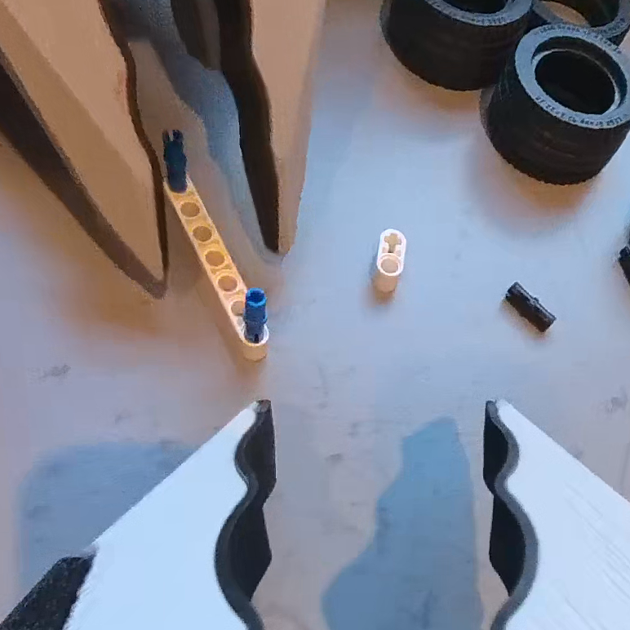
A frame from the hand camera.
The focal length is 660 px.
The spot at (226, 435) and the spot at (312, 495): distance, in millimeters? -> Roughly 45mm.
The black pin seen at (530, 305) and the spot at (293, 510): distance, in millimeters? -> Roughly 90mm.
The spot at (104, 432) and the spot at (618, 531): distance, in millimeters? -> Roughly 120mm.
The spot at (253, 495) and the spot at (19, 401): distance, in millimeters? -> Roughly 85mm.
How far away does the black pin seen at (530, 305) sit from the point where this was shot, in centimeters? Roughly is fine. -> I'd say 19cm.
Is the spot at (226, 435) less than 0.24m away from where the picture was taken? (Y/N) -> Y.
